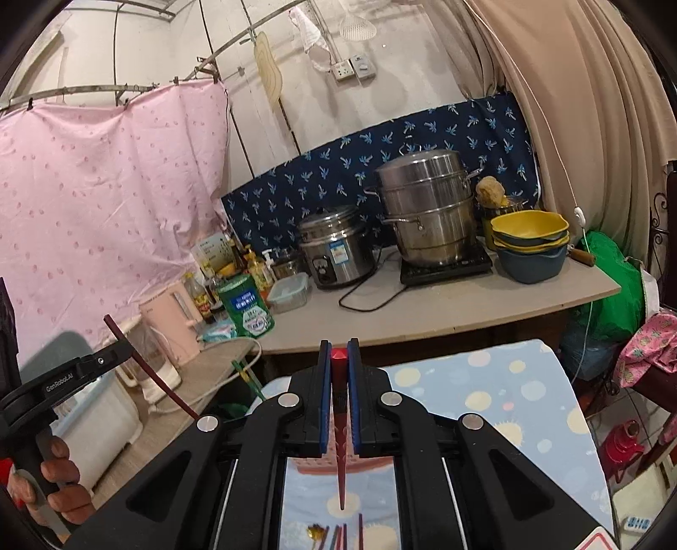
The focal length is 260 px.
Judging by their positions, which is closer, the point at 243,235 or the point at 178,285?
the point at 178,285

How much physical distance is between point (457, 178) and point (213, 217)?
43.46 inches

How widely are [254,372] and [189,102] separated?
125.5 cm

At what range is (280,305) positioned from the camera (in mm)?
896

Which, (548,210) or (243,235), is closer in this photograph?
(548,210)

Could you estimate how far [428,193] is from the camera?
24.96 inches

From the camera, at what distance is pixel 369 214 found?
3.555 feet

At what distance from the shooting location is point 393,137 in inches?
35.41

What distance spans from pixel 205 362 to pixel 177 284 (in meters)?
0.254

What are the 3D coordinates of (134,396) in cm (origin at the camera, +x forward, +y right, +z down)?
(60.7, -67.9, 36.9)

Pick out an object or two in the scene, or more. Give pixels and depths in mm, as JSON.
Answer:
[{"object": "pink basket", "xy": [314, 465], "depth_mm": 346}, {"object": "red chopstick", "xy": [339, 360], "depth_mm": 103}]

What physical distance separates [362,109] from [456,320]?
964mm

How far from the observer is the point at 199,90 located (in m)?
0.891

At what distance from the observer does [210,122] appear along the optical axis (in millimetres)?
1010

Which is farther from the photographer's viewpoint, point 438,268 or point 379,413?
point 438,268

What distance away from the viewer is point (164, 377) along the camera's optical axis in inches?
24.07

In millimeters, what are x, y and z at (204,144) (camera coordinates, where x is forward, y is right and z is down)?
(1021, -661, -679)

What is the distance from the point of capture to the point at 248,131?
1.126 meters
